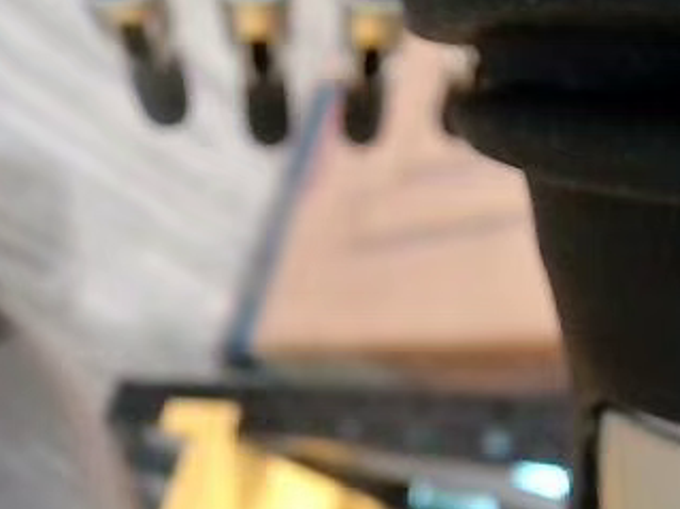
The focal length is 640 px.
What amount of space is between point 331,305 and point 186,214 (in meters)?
0.23

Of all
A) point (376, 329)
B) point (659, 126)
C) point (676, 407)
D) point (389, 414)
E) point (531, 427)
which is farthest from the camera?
point (376, 329)

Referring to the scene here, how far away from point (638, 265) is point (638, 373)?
1.6 cm

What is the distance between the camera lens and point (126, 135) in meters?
0.69

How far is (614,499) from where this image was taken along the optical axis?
9.7 cm

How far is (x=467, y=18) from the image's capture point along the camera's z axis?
7.4 cm

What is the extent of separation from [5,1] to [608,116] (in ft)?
2.26

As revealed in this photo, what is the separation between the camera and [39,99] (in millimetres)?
622

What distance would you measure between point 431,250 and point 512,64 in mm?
520

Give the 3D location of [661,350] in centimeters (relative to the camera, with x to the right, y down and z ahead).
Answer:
(3.6, 1.1, 7.5)

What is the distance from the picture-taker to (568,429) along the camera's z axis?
351 mm

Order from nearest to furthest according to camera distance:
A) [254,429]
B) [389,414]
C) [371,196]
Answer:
[389,414] < [254,429] < [371,196]

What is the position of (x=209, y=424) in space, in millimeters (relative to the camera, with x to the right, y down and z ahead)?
(-106, 139, 516)

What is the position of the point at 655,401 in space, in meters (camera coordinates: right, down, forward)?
(0.038, 0.018, 0.081)

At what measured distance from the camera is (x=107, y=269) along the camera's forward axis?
2.157 ft

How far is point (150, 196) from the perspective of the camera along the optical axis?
2.321 ft

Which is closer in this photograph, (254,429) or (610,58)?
(610,58)

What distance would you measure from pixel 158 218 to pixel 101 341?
6.06 inches

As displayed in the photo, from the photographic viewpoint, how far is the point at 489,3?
69mm

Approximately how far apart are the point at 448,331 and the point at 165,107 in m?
0.41

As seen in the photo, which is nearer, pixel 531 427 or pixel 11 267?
pixel 531 427

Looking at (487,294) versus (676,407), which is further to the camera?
(487,294)

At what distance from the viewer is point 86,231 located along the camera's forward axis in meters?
0.64
